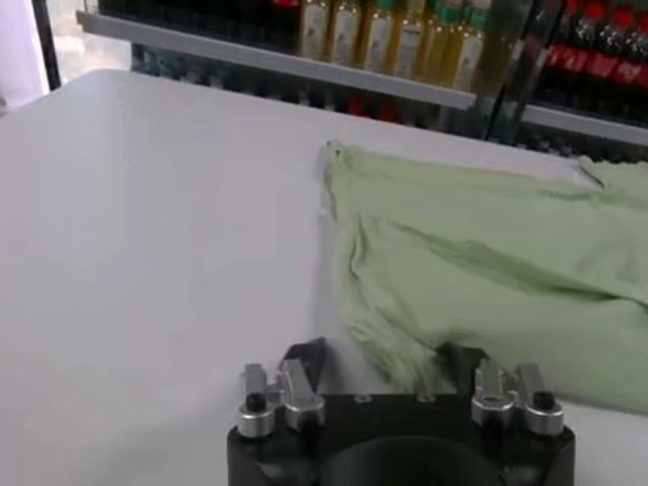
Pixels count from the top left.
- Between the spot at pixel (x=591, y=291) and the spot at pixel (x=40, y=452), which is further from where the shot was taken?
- The spot at pixel (x=591, y=291)
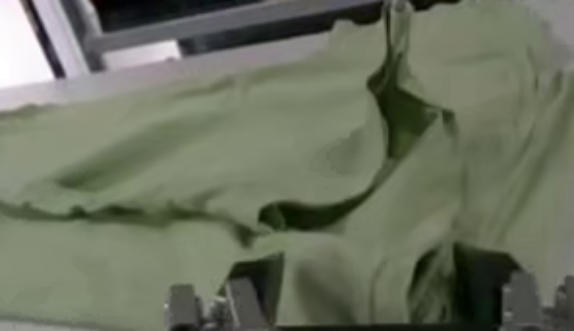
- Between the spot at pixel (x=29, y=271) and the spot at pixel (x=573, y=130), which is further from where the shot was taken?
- The spot at pixel (x=29, y=271)
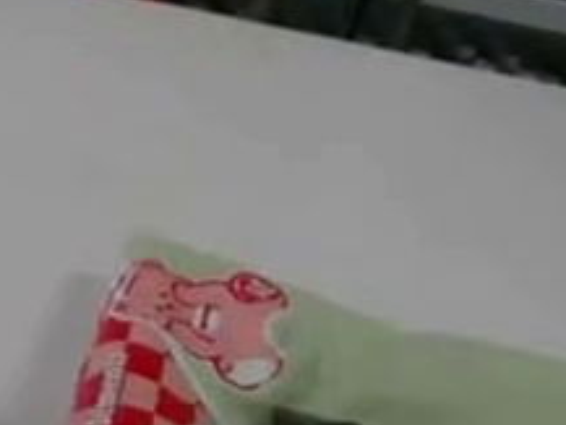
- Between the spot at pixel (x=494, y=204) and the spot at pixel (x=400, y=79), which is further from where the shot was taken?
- The spot at pixel (x=400, y=79)
